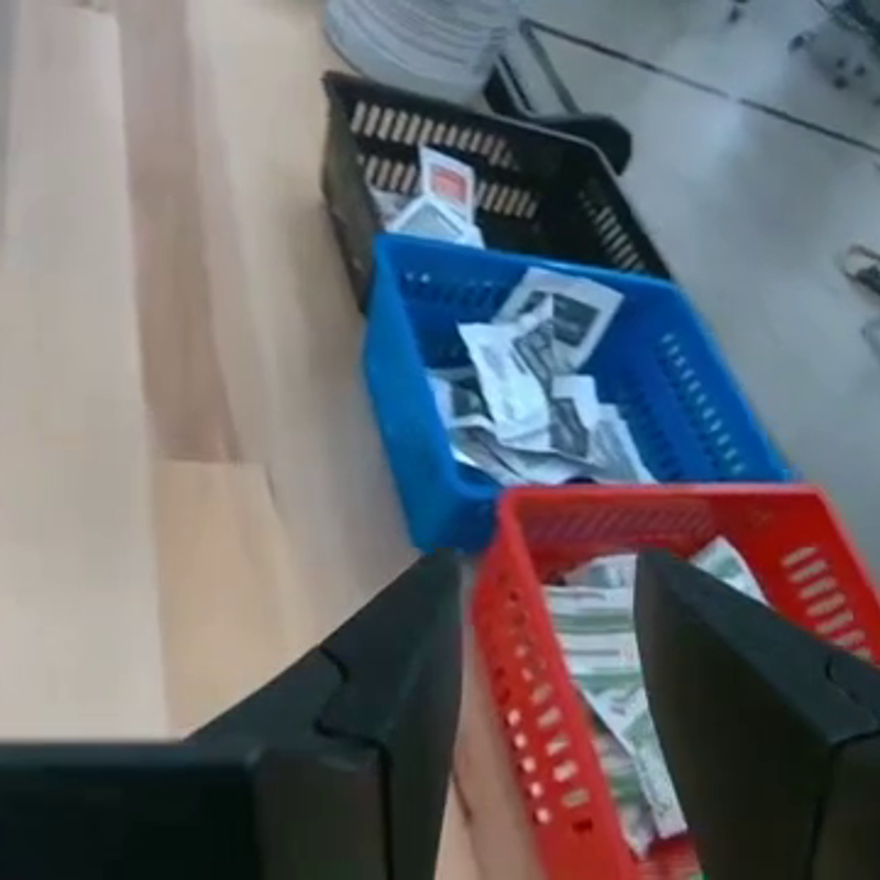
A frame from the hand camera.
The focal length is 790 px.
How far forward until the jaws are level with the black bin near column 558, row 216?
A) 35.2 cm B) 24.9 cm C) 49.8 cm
A
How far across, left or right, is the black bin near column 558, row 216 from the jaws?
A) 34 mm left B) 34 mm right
B
